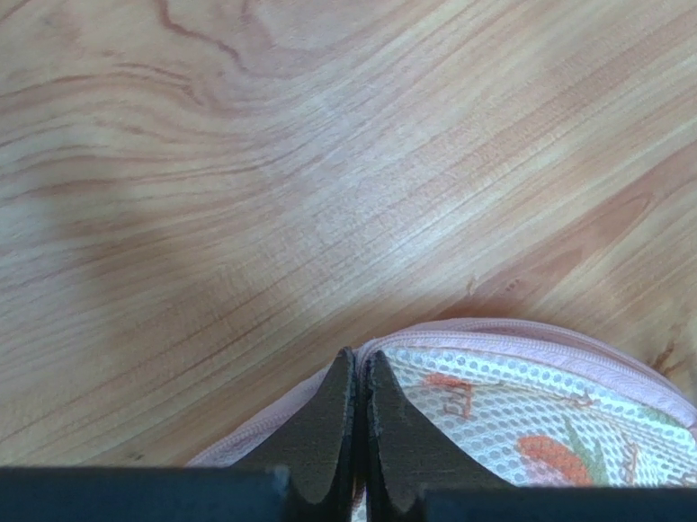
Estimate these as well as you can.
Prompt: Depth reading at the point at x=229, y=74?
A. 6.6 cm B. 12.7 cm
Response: B. 12.7 cm

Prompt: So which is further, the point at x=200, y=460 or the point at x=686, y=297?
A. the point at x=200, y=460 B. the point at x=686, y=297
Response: B. the point at x=686, y=297

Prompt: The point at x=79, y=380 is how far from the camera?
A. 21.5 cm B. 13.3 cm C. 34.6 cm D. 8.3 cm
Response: B. 13.3 cm

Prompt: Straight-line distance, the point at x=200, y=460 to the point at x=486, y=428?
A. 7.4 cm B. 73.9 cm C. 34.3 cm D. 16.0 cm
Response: A. 7.4 cm

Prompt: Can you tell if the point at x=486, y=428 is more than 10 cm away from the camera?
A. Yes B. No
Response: A. Yes

